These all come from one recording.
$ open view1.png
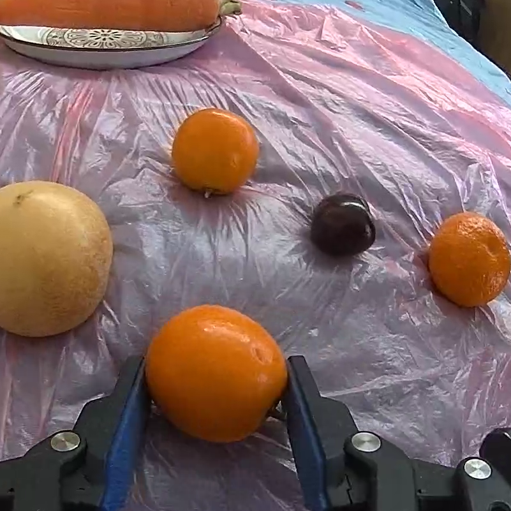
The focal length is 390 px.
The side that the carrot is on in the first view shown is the left.
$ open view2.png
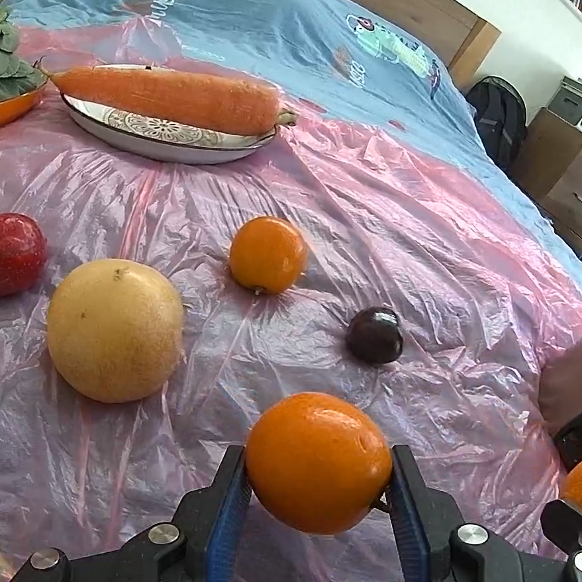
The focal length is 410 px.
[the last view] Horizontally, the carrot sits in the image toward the left.
